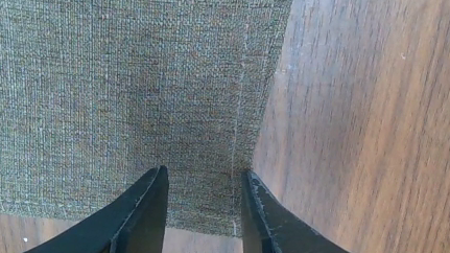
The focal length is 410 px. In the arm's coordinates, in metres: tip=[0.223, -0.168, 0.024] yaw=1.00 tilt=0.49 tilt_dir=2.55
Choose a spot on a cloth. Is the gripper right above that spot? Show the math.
Cloth: at (94, 14)
Spot straight below the gripper: (204, 163)
Gap right in the image: about -0.037 m
Gap up in the image: about 0.058 m
Image right, in the arm's axes = (cos(yaw), sin(yaw)) = (cos(1.00), sin(1.00)) = (0.540, 0.841)
Image up, in the arm's axes = (-sin(yaw), cos(yaw)) = (-0.841, 0.540)
Move = gap right * image right + gap up * image up = -0.037 * (0.540, 0.841) + 0.058 * (-0.841, 0.540) = (-0.069, 0.000) m
New position = tip + move = (0.223, -0.168) + (-0.069, 0.000) = (0.154, -0.168) m
Length of the move = sqrt((-0.069)^2 + 0.000^2) = 0.069 m
Lined up (within 0.02 m)? 0.069 >= 0.02, so no
